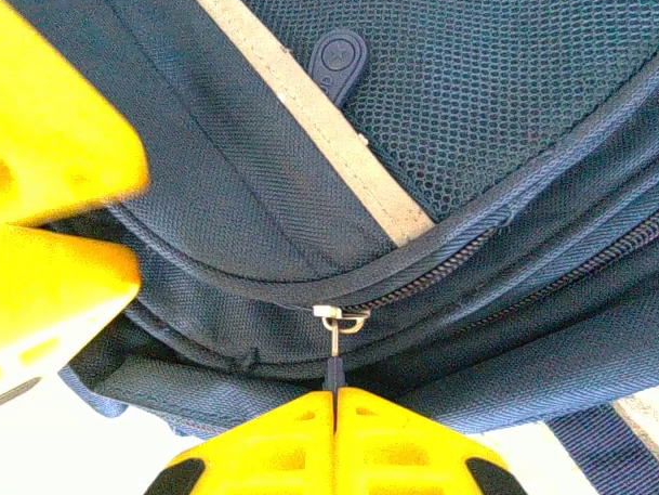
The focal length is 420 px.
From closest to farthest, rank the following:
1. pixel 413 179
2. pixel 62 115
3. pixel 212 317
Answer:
1. pixel 62 115
2. pixel 413 179
3. pixel 212 317

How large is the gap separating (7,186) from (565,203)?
0.112 metres

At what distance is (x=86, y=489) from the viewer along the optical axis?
0.209m

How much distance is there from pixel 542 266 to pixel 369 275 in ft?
0.150

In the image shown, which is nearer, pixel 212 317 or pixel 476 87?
pixel 476 87

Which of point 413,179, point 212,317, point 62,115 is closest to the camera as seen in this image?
point 62,115

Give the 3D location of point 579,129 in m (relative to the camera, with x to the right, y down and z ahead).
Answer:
(0.053, -0.025, 0.089)

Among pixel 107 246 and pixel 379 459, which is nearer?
pixel 379 459

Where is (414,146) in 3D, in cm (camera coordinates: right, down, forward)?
(2.0, -2.4, 9.9)

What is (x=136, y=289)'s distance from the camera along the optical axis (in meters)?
0.116

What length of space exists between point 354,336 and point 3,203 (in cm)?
8.3

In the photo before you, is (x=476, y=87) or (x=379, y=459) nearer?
(x=379, y=459)

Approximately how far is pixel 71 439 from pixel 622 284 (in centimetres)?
25.4

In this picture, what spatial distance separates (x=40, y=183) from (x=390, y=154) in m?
0.070

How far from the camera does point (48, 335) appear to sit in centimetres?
9.8

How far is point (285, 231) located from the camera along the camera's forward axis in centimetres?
10.7

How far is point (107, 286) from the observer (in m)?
0.109

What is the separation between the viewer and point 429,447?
67 millimetres

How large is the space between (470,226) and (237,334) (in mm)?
72

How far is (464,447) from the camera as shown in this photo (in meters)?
0.066

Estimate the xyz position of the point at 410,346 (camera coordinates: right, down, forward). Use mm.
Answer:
(23, 28, 121)

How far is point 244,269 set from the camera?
0.107m

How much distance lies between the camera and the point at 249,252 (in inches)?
4.27
